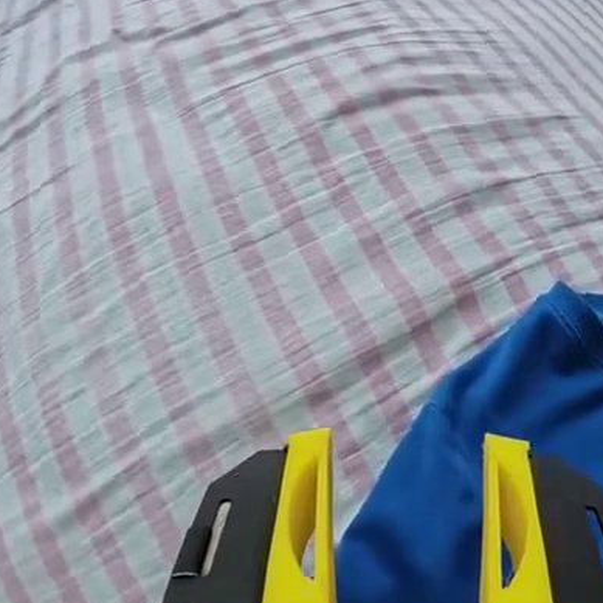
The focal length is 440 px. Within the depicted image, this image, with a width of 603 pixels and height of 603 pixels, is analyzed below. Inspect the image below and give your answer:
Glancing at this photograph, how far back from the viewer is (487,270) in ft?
1.125

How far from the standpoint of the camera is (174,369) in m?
0.315

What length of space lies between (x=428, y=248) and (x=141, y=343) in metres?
0.235

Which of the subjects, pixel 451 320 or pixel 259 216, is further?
pixel 259 216

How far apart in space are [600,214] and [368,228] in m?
0.234

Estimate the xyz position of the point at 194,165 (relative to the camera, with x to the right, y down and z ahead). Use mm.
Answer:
(-99, -127, 405)

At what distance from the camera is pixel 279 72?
463 mm

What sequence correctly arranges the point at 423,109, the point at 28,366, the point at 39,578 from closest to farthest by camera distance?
the point at 39,578
the point at 28,366
the point at 423,109

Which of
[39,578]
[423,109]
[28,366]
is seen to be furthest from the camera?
[423,109]

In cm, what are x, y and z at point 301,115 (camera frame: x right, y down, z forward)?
(-0.6, -18.3, 42.7)

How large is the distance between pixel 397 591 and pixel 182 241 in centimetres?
31.1

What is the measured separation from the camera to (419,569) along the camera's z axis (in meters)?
0.232

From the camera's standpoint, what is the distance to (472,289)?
0.336 meters

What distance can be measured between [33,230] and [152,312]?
0.555 ft

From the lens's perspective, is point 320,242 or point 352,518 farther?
point 320,242

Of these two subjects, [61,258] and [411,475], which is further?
[61,258]

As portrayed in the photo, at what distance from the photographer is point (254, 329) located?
1.079ft

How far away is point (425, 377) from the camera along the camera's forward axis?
12.14 inches

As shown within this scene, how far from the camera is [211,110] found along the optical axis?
0.440m

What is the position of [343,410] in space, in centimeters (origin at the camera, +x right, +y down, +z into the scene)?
(2.9, 7.5, 30.1)

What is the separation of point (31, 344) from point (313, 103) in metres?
0.333

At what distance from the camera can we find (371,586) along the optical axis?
230 mm

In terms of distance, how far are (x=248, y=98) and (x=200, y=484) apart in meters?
0.369
